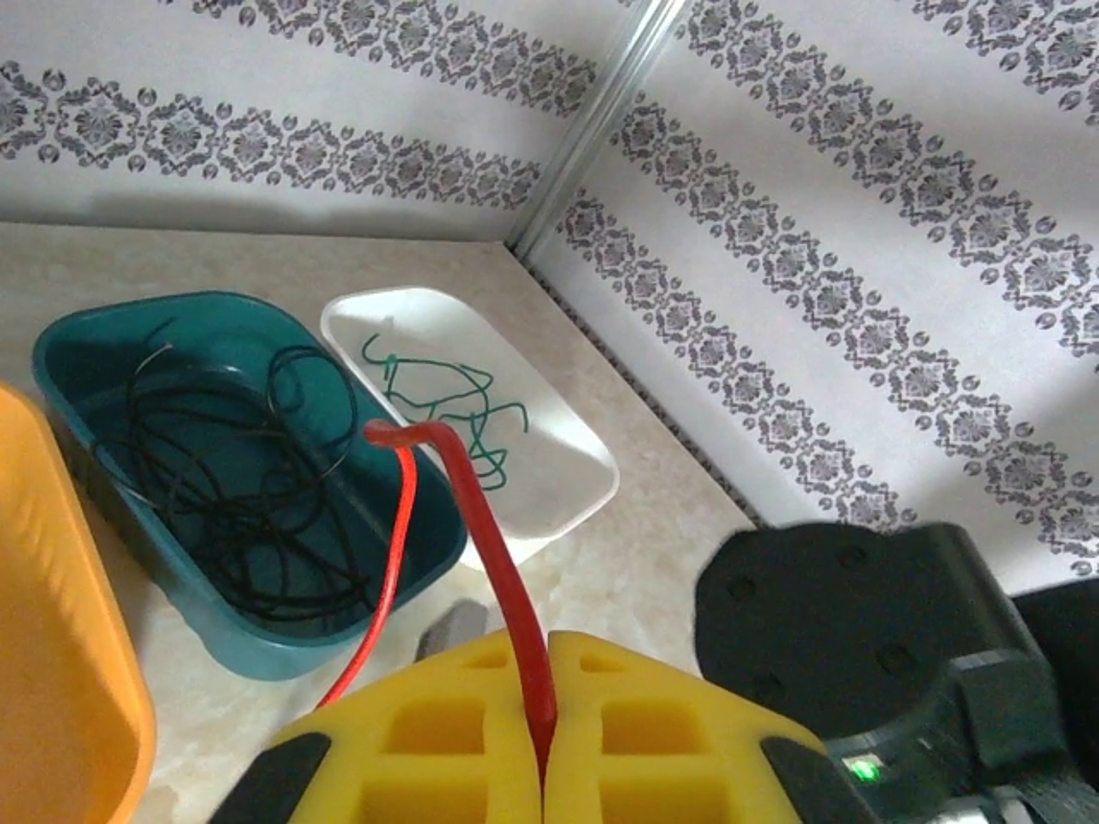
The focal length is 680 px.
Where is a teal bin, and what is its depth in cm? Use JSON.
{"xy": [212, 344], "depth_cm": 46.1}
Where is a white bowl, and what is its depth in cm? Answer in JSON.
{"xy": [562, 472], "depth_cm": 57.0}
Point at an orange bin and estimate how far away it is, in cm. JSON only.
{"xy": [74, 696], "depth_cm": 30.1}
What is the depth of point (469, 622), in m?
0.21
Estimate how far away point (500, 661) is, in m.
0.08
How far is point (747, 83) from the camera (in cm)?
71.2
